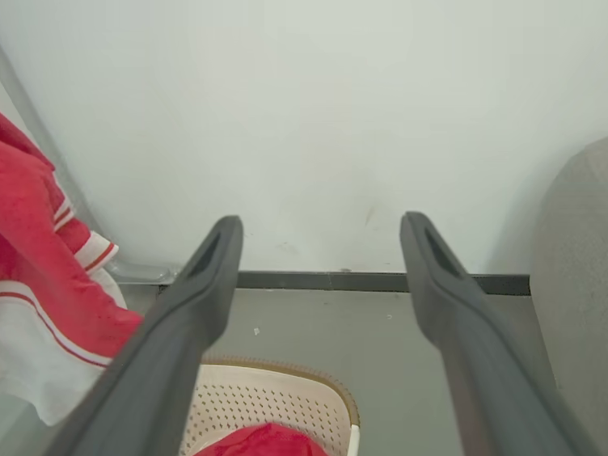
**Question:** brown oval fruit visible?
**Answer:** no

**Question:** Tell me the distance from the camera to the basket.
**Answer:** roughly 53.1cm

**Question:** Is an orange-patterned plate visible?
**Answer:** no

